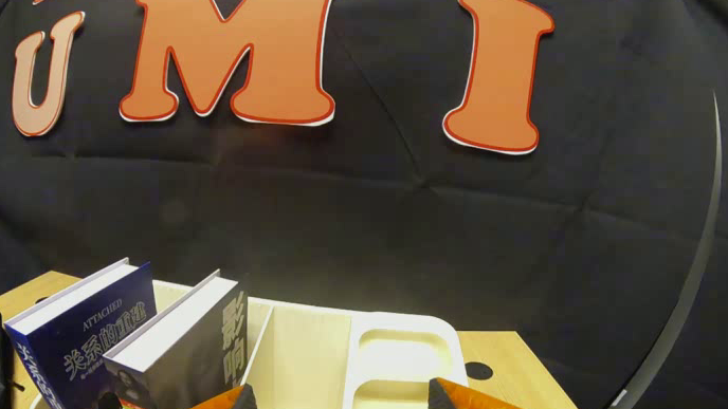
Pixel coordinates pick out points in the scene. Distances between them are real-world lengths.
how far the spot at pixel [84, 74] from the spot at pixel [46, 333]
54.9 cm
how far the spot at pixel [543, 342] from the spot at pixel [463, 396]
62.9 cm
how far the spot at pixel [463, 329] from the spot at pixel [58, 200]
87.3 cm
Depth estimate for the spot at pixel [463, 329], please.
58.3 cm
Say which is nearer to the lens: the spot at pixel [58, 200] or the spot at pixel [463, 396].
the spot at pixel [463, 396]
